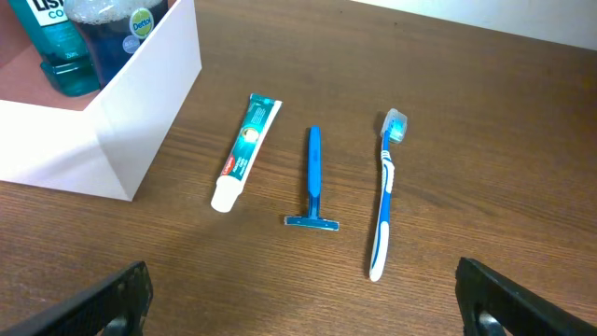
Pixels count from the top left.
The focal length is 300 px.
Q: If the teal bottle at (54, 36) were pulled directly toward the toothbrush at (395, 122), would it move to the right or left in the image?
A: right
Q: If the teal bottle at (54, 36) and the long blue handle at (313, 161) were accidentally swapped, on which side of the teal bottle at (54, 36) would the long blue handle at (313, 161) then be, right or left?
A: left
Q: Which image half, right or left, should the arm drop a lid in so it is on the other side from the toothbrush at (395, 122)?
A: left
